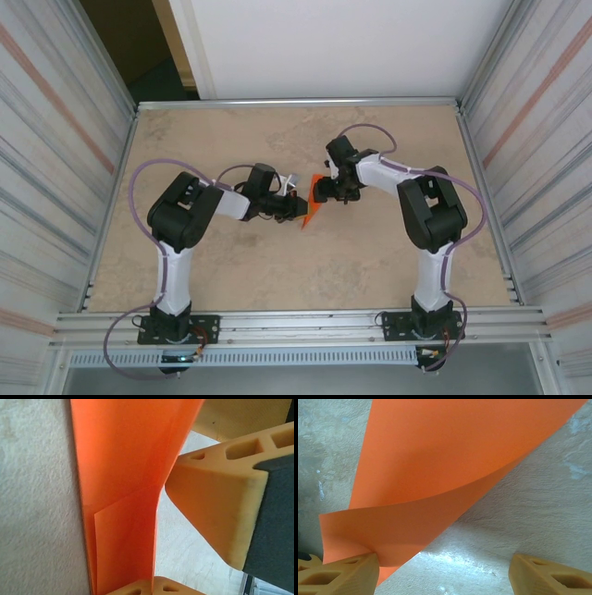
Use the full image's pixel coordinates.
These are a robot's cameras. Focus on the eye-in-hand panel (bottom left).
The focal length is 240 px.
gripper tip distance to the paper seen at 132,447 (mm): 54
